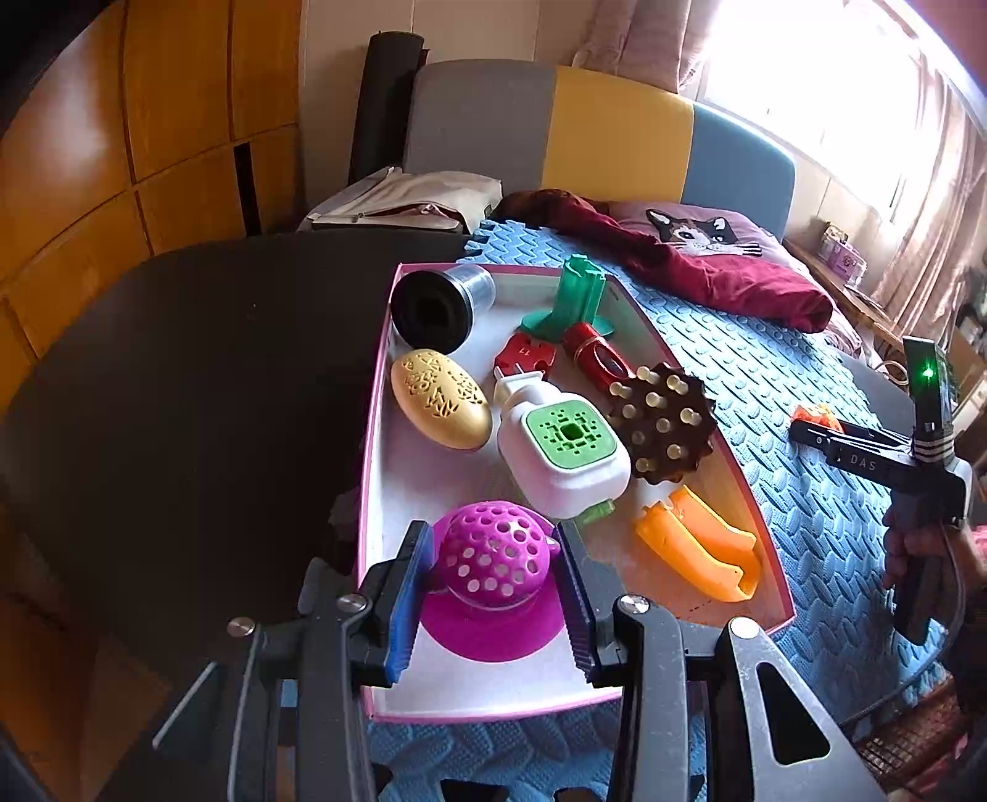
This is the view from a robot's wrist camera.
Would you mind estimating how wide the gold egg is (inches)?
Approximately 1.6 in.

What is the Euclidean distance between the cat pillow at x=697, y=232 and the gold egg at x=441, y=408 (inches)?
Approximately 32.1 in.

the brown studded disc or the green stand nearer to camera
The brown studded disc.

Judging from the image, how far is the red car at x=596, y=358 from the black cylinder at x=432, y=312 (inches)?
Approximately 4.3 in.

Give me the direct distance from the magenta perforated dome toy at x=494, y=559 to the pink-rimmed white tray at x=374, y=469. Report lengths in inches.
Approximately 3.5 in.

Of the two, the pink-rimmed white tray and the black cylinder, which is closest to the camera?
The pink-rimmed white tray.

